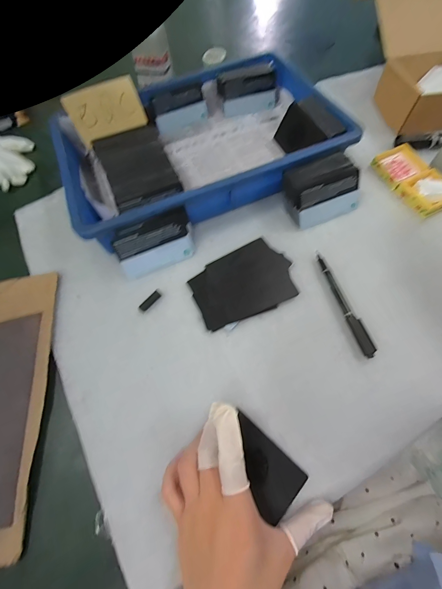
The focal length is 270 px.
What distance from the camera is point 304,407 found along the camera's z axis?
26.6 cm

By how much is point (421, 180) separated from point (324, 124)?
14.5 centimetres

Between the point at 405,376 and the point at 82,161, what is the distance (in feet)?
1.712

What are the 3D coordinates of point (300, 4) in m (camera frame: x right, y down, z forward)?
(0.207, -0.750, 0.711)

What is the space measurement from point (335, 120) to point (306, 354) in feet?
1.001

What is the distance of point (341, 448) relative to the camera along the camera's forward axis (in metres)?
0.250

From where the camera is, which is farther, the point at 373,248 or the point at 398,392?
the point at 373,248

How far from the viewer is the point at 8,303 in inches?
12.89

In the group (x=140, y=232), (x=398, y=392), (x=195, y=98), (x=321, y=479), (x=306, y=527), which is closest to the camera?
(x=306, y=527)

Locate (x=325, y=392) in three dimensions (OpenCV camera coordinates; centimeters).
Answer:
(10.3, 9.7, 27.1)

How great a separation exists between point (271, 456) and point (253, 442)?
19 mm

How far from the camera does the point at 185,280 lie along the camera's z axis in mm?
333

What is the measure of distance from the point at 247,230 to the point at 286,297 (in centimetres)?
11.0

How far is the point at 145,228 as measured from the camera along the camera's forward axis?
322mm

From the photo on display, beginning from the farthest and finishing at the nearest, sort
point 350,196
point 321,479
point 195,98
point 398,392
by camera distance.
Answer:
1. point 195,98
2. point 350,196
3. point 398,392
4. point 321,479

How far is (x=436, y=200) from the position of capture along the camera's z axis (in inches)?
13.86

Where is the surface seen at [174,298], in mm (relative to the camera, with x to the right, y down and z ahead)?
(-54, 5, 323)

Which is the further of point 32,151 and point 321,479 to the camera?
point 32,151

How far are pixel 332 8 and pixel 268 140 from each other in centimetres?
59.5

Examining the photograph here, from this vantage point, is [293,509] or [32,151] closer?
[293,509]

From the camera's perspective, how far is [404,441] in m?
0.251

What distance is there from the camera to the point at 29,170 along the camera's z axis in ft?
1.459

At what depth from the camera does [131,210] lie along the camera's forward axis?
324 mm
